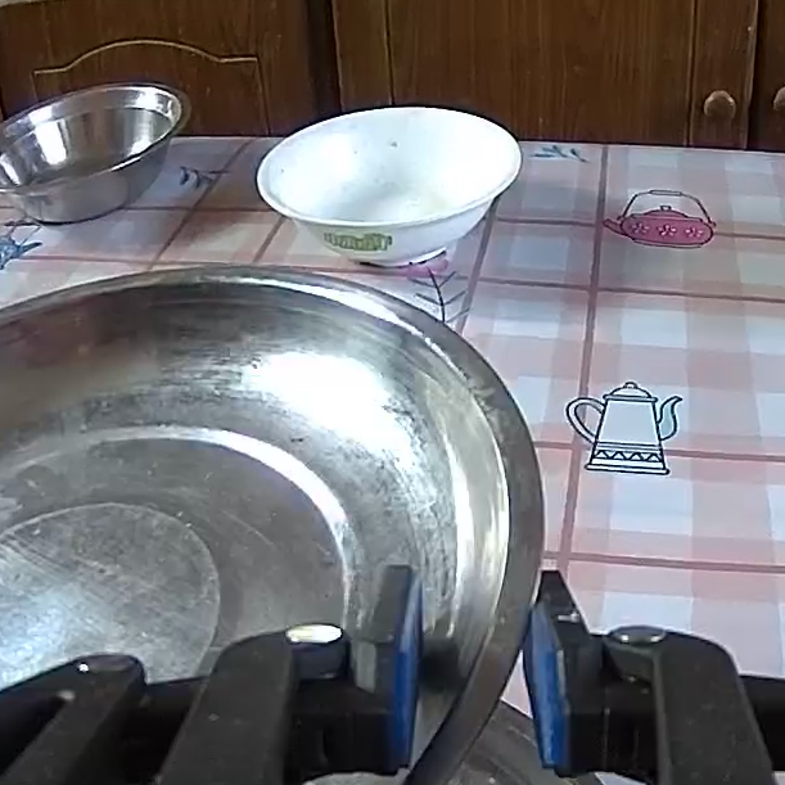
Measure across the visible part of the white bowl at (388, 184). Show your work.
Real size ≈ 14.8 cm
Edges: (258, 186), (506, 186)
Apparent size = 506 - 258 = 248 px
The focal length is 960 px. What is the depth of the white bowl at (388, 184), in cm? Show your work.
Depth = focal length · real size / apparent size = 960 · 14.8 / 248 = 57.3 cm
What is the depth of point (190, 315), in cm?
23.1
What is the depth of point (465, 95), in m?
0.864
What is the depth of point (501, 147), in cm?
58.4
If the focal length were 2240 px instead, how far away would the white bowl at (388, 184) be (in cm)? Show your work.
Depth = focal length · real size / apparent size = 2240 · 14.8 / 248 = 133.7 cm
